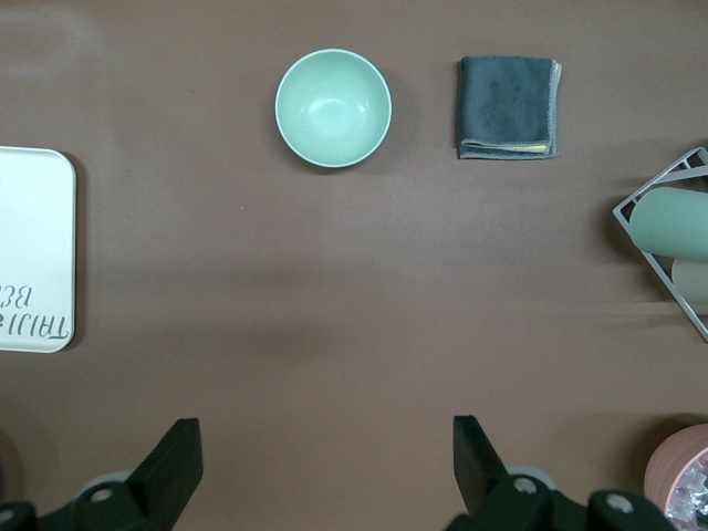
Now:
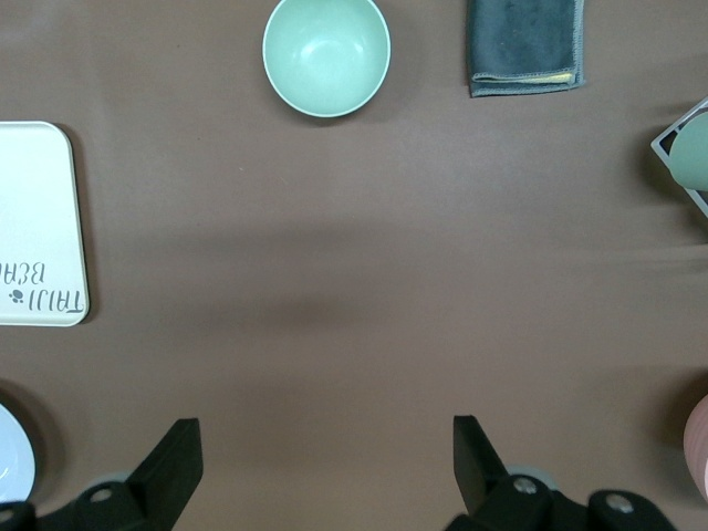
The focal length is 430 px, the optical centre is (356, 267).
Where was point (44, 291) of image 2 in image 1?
[28, 315]
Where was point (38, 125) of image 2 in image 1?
[45, 153]
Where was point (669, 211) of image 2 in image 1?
[629, 271]
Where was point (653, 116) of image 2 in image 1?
[614, 187]
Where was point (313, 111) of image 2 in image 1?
[316, 160]
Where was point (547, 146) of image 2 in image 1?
[524, 206]
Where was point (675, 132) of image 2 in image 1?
[633, 202]
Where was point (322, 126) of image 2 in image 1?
[323, 174]
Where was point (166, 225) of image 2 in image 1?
[163, 256]
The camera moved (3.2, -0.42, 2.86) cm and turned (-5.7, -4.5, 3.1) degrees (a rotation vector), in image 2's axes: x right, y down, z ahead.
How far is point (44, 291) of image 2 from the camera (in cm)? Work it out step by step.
In image 1: (28, 315)
Lens distortion: small
Without the rotation = (28, 315) rotated by (5.7, 4.5, -3.1) degrees = (82, 286)
Disparity in x = 82 - 44 = 38 px
Pixels from centre = 82 - 356 = -274 px
Depth = (focal length × move right - pixels from centre × move ahead) / disparity = (430 × 3.2 - (-274) × 2.86) / 38 = (1376 - (-783.64)) / 38 = 2159.64 / 38 = 56.8 cm
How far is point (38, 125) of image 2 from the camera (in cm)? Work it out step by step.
In image 1: (45, 153)
Lens distortion: small
Without the rotation = (45, 153) rotated by (5.7, 4.5, -3.1) degrees = (79, 129)
Disparity in x = 79 - 38 = 41 px
Pixels from centre = 79 - 356 = -277 px
Depth = (focal length × move right - pixels from centre × move ahead) / disparity = (430 × 3.2 - (-277) × 2.86) / 41 = (1376 - (-792.22)) / 41 = 2168.22 / 41 = 52.9 cm
